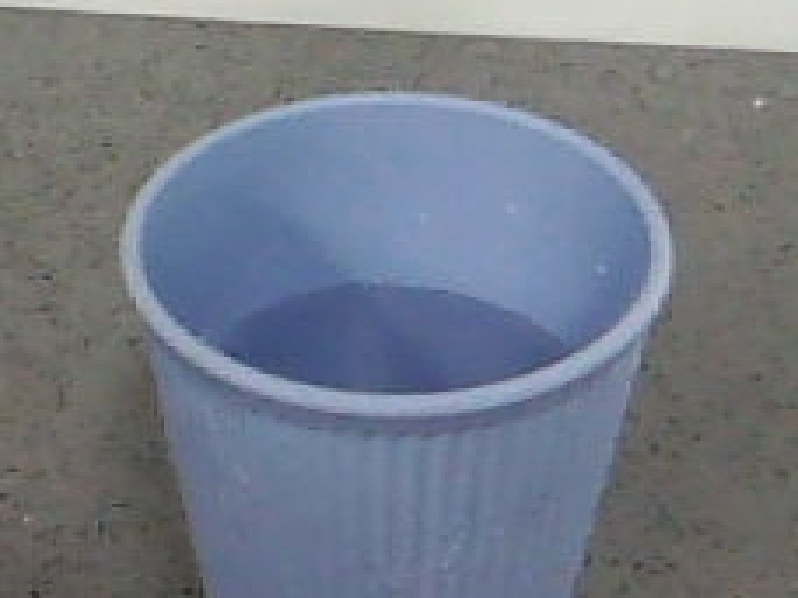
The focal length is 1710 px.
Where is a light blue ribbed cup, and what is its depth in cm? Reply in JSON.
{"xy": [390, 540], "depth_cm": 24.7}
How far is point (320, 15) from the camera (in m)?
0.529
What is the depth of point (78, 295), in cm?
43.3
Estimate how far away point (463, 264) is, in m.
0.292
